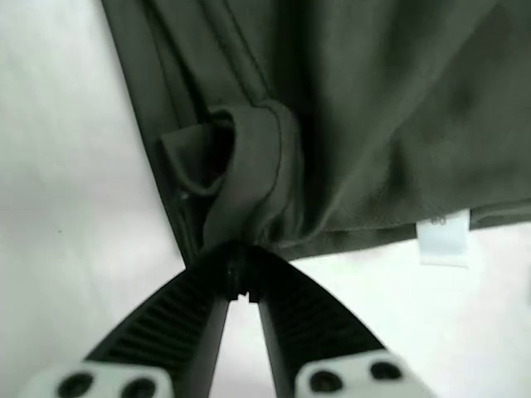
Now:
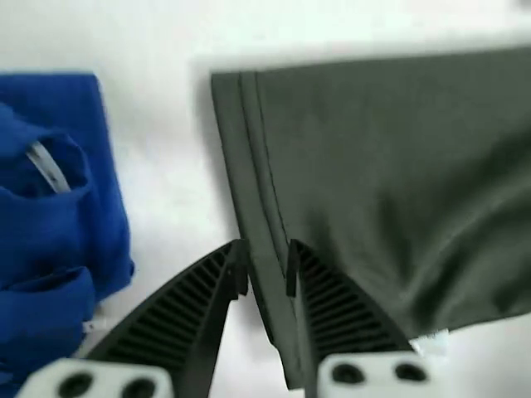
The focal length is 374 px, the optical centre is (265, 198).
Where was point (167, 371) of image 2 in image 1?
on the gripper
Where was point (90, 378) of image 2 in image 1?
on the gripper
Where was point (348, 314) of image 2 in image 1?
on the gripper
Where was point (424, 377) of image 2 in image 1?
on the gripper
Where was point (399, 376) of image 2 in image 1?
on the gripper
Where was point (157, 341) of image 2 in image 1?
on the gripper
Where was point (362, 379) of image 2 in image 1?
on the gripper
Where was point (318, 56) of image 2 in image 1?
out of view
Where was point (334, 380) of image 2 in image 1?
on the gripper
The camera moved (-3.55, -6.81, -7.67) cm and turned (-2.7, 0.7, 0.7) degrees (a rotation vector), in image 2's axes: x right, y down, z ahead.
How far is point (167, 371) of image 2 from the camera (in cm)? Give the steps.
Match in image 1: it moves with the camera, so can't triangulate
Estimated depth ≈ 7.8 cm
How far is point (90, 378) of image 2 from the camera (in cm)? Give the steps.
Match in image 1: it moves with the camera, so can't triangulate
Estimated depth ≈ 7.3 cm
